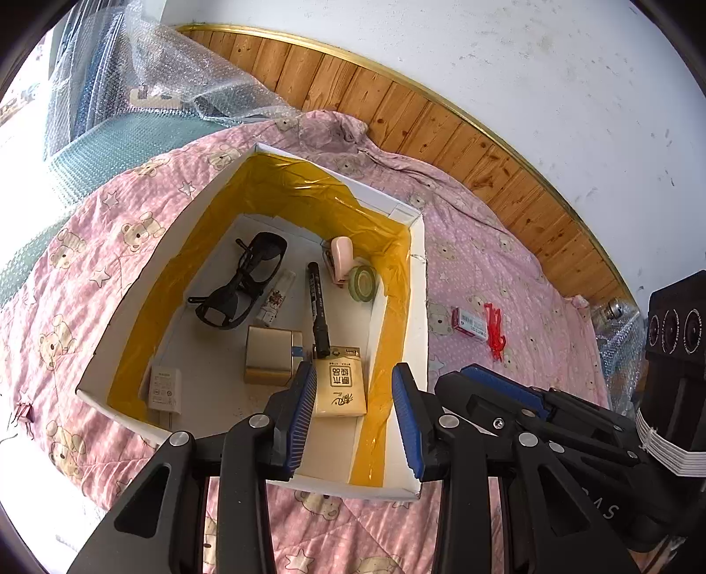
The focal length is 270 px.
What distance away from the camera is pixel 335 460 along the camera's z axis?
0.780ft

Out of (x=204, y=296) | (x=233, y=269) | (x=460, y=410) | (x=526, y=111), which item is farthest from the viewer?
(x=526, y=111)

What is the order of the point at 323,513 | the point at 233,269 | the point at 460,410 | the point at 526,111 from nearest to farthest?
the point at 460,410 < the point at 323,513 < the point at 233,269 < the point at 526,111

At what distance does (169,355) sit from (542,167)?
809 millimetres

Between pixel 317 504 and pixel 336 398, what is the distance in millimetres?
113

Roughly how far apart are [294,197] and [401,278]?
168mm

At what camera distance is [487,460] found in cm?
6.3

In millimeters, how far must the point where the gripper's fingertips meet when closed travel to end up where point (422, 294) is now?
130

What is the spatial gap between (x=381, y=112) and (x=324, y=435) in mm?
652

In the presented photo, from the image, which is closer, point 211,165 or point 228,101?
point 211,165

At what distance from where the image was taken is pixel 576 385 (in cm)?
50.0

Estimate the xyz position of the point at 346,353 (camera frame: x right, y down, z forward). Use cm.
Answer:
(-0.8, 5.7, 28.2)

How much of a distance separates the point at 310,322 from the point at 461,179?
1.780 feet

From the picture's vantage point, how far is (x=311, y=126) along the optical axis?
0.488 m

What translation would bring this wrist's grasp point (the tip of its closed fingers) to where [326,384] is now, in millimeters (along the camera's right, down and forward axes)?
(-26, 49, 125)

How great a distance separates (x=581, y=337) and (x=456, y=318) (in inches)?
23.43

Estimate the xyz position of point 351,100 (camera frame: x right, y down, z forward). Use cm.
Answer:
(-0.6, -47.8, 52.4)

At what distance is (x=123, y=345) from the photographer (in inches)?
5.45

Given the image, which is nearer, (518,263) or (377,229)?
(377,229)

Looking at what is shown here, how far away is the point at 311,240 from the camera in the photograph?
37.7cm

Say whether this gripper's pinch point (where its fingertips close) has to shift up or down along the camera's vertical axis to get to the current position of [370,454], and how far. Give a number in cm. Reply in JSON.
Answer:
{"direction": "down", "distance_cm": 10.4}

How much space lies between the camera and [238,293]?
0.286 metres

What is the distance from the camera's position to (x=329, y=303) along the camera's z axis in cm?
33.8

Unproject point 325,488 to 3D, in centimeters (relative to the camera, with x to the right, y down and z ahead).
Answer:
(-1.6, 10.7, 12.6)

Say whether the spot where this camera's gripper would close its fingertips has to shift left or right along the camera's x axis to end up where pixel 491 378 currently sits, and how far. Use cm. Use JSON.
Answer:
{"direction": "right", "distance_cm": 7.9}

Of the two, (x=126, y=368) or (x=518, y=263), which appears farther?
(x=518, y=263)

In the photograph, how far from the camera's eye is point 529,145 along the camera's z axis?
47.3cm
